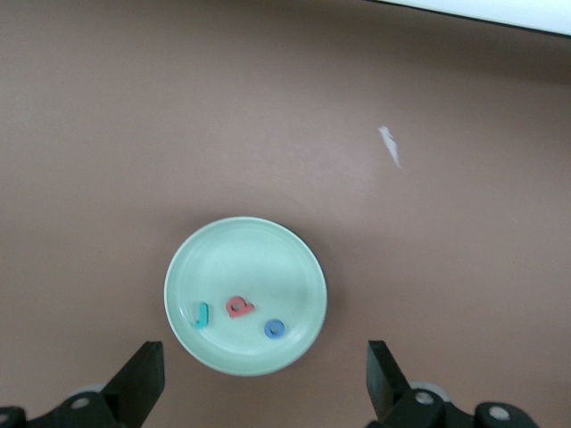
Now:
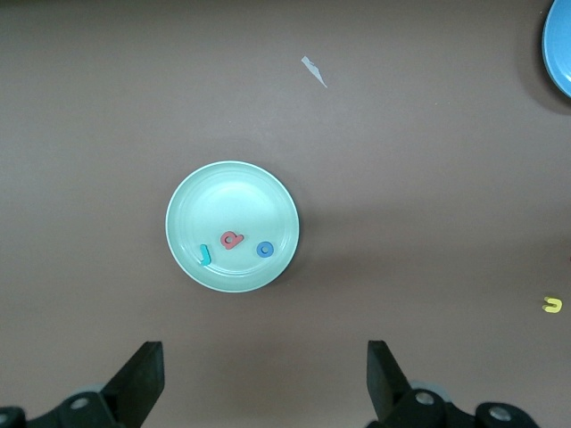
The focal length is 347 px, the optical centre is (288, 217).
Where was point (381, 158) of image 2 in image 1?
[436, 263]
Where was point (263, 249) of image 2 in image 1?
[273, 328]
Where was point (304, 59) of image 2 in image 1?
[383, 129]
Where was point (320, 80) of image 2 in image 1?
[394, 158]
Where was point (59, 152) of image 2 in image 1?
[68, 148]
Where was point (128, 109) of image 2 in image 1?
[164, 123]
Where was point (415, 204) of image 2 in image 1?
[459, 325]
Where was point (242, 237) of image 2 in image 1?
[252, 308]
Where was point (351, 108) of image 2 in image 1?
[419, 198]
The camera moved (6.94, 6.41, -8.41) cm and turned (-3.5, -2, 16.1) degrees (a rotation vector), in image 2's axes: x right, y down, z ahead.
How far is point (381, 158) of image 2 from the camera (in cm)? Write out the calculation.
Same point in image 1: (436, 263)
Lens distortion: small
Without the rotation = (436, 263) rotated by (3.5, 2, -16.1) degrees = (454, 197)
Parallax in x = 454 - 381 = 73 px
Pixels from centre = 454 - 288 = 166 px
Depth = (focal length * move right - pixels from centre * move ahead) / parallax = (347 * 6.94 - 166 * (-8.41)) / 73 = (2408.18 - (-1396.06)) / 73 = 3804.24 / 73 = 52.1 cm
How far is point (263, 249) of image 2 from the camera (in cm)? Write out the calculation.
Same point in image 1: (273, 328)
Lens distortion: small
Without the rotation = (273, 328) rotated by (3.5, 2, -16.1) degrees = (313, 304)
Parallax in y = 304 - 249 = 55 px
Pixels from centre = 304 - 217 = 87 px
Depth = (focal length * move down - pixels from centre * move ahead) / parallax = (347 * 6.41 - 87 * (-8.41)) / 55 = (2224.27 - (-731.67)) / 55 = 2955.94 / 55 = 53.7 cm
